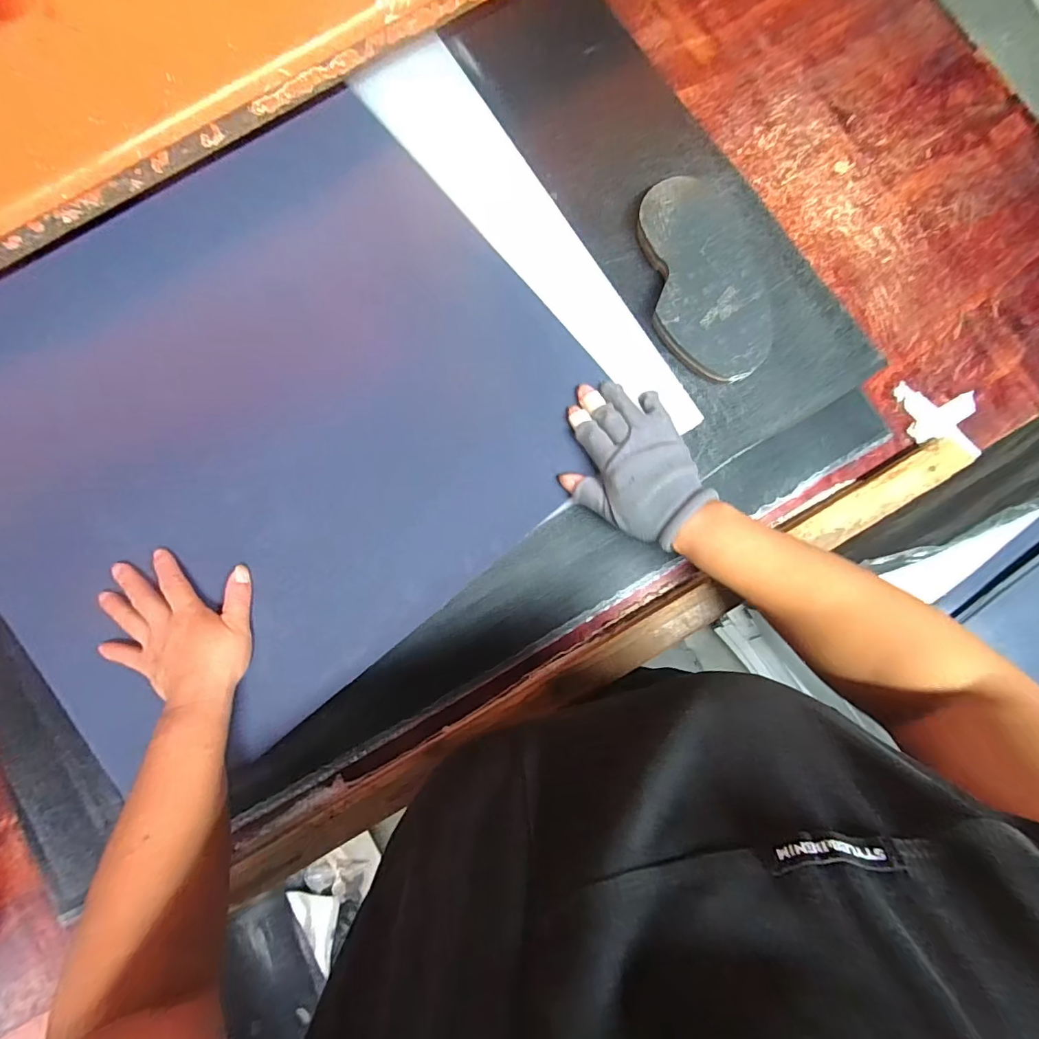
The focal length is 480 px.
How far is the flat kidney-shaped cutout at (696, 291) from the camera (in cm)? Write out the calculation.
Opposite edges: (684, 174), (722, 383)
Actual span ≈ 20.2 cm
Span in pixels = √((722 − 684)² + (383 − 174)²) = 212 px
Distance = focal length × actual span ÷ span in pixels = 480 × 20.2 ÷ 212 = 45.7 cm
